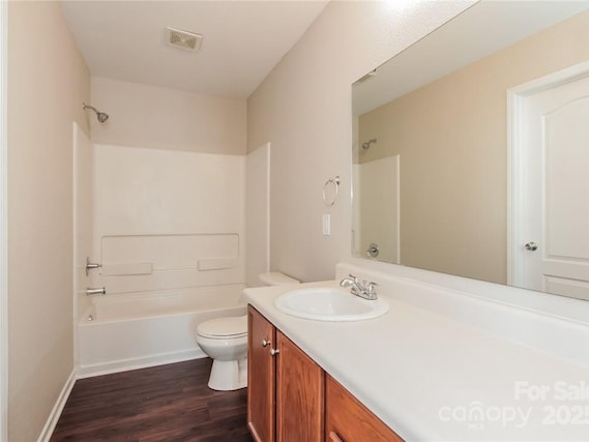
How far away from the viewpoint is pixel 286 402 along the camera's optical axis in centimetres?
106

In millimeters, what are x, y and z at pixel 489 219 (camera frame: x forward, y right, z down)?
(994, 645, -4)

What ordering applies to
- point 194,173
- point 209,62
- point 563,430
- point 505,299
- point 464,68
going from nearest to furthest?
point 563,430
point 505,299
point 464,68
point 209,62
point 194,173

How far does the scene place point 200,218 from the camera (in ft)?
10.1

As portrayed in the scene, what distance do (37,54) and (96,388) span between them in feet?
6.72

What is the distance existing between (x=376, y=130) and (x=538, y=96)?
673mm

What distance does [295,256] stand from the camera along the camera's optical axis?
7.23 ft

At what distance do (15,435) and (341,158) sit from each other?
76.0 inches

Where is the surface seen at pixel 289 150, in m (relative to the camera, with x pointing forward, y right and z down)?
(2.29, -0.04, -0.55)

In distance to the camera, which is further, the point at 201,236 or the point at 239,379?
the point at 201,236

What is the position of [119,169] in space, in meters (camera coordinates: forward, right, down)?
(2.76, -1.65, -0.49)

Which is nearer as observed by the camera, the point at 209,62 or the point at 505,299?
the point at 505,299

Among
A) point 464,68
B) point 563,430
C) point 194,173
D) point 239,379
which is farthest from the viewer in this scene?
point 194,173

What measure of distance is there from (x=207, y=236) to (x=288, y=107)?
1608 millimetres

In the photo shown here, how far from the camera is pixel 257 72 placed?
2649 mm

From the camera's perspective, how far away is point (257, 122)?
9.76 ft

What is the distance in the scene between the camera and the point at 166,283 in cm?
294

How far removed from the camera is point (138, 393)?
1938 millimetres

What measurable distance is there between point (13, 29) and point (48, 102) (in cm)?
48

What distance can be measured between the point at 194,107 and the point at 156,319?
209 centimetres

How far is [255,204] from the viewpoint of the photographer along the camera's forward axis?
117 inches

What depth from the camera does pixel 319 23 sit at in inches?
74.1
